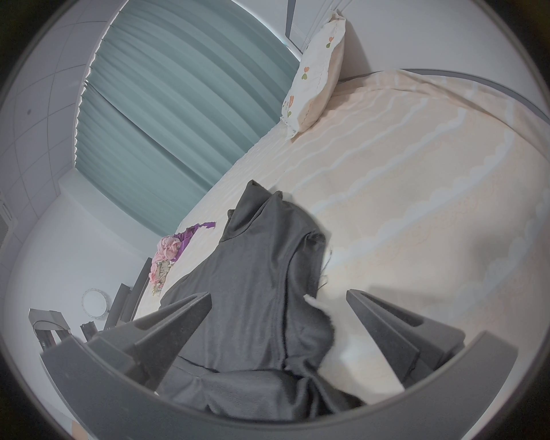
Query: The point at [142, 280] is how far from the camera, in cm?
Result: 173.0
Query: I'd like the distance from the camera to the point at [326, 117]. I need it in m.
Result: 0.375
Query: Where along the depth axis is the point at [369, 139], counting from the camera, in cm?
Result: 19.4
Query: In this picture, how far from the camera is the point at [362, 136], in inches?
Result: 8.3
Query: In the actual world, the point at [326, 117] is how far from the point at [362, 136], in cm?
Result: 23.0
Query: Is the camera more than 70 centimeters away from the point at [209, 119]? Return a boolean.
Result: true
